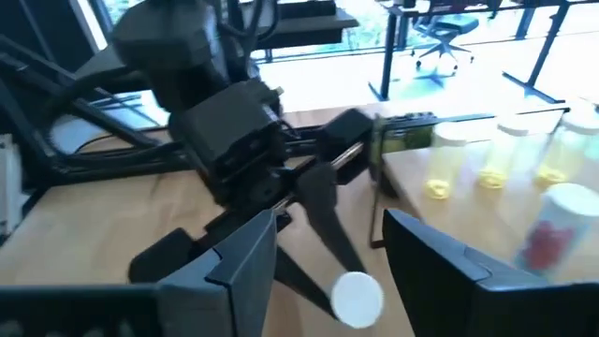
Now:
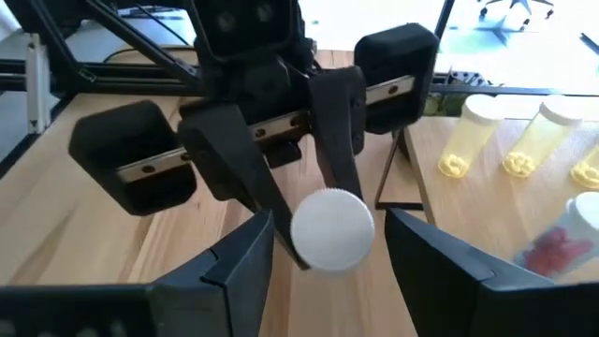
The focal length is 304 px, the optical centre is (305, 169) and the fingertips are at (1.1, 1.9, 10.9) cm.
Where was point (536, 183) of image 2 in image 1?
[509, 190]
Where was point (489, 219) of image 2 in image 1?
[480, 229]
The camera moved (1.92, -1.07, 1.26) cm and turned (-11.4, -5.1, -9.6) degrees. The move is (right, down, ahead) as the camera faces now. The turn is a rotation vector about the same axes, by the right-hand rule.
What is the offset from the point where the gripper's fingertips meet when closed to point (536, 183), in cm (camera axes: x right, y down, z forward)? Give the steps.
In image 1: (509, 190)
Lens distortion: small, but the shift is too small to rely on once the turn is undone
Depth by eye ≈ 23.3 cm
Right of the camera ≈ 17.9 cm
Down from the camera ≈ 1.1 cm
From the fingertips = (right, down, depth) - fingertips = (17.9, 1.1, 23.3) - (1.1, 1.9, 10.9) = (16.8, -0.8, 12.4) cm
Between the fingers? no
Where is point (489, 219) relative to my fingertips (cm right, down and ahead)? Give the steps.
In image 1: (480, 229)
Lens distortion: small
Corrected for the turn = (480, 229) rotated by (11.4, 5.1, 9.6) degrees = (504, 201)
Shift in y = 201 - 219 = -18 px
Pixels from centre = 201 - 169 = 32 px
Depth = (focal length × move down - pixels from centre × move ahead) / shift = (304 × (-1.07) - 32 × 1.26) / (-18) = (-325.28 - 40.32) / (-18) = -365.6 / (-18) = 20.3 cm
Right of the camera = (x - centre x) × depth / focal length = (489 - 305) × 20.3 / 304 = 12.3 cm
Down from the camera = (y - centre y) × depth / focal length = (219 - 169) × 20.3 / 304 = 3.3 cm
From the fingertips = (right, down, depth) - fingertips = (12.3, 3.3, 20.3) - (1.1, 1.9, 10.9) = (11.2, 1.4, 9.4) cm
Between the fingers? no
